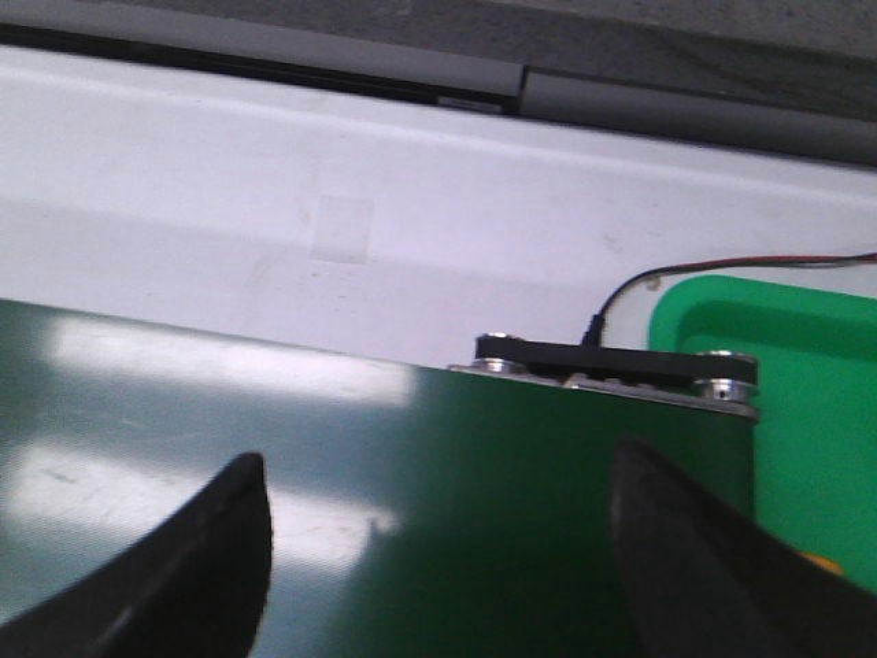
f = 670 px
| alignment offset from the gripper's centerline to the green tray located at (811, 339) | 0.188 meters right; 0.064 meters down |
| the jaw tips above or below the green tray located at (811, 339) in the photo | below |
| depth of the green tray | 0.348 meters |
